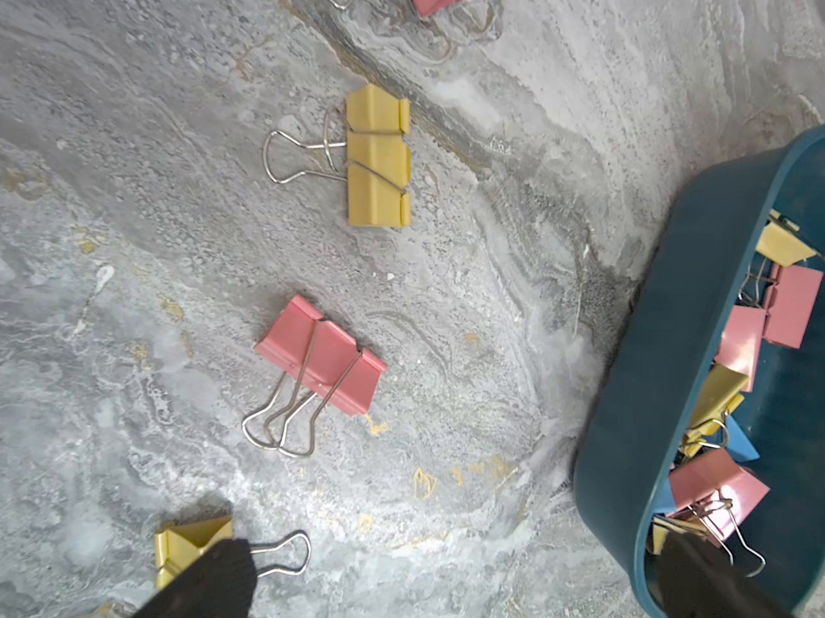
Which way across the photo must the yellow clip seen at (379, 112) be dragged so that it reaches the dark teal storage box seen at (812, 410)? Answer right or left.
right
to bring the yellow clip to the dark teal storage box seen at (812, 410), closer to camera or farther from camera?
farther
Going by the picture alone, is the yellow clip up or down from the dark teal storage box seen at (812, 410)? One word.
up
